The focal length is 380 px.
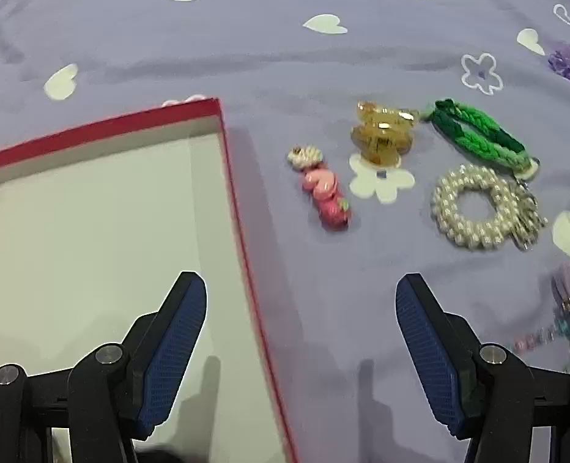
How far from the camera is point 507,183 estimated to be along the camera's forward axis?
0.223m

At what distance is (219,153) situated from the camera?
0.797 ft

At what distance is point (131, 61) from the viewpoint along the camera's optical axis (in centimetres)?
28.0

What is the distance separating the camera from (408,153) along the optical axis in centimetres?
24.0

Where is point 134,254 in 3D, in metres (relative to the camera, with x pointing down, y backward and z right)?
(0.015, -0.207, -0.087)

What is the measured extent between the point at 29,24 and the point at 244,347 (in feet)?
1.230

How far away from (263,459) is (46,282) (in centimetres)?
15.9

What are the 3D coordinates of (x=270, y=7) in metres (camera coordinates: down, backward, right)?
(-0.199, -0.295, -0.015)

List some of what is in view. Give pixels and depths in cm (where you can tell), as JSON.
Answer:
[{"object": "pearl scrunchie", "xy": [483, 206], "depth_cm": 21.9}, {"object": "pink clip", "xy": [324, 191], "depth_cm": 21.5}, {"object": "red-rimmed white box", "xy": [251, 271], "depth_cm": 20.1}, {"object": "green braided band", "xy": [480, 136]}]

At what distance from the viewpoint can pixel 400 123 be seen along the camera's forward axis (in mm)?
225

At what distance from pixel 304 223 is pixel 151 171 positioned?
0.351ft

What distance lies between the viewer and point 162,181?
0.762 ft

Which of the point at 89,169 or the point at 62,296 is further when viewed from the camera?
the point at 89,169

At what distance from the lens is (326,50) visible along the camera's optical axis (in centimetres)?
27.7

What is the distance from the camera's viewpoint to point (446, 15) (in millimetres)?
314

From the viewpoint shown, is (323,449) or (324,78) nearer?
(323,449)

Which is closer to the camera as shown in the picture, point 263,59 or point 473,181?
point 473,181

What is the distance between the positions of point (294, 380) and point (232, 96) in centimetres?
19.8
